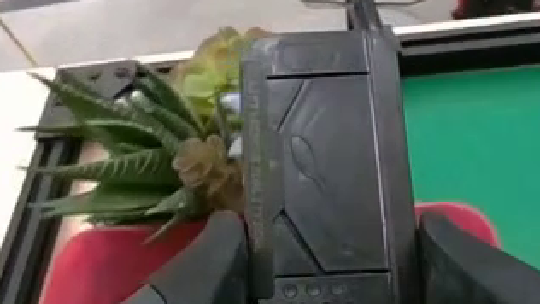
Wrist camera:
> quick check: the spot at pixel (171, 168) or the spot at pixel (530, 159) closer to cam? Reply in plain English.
The nearer to the camera, of the spot at pixel (171, 168) and the spot at pixel (530, 159), is the spot at pixel (171, 168).
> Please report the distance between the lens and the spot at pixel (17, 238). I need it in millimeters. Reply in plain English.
The z-distance from the camera to the spot at pixel (17, 238) is 326 mm.
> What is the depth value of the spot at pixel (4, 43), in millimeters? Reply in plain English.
The estimated depth of the spot at pixel (4, 43) from the camera is 2027 mm.
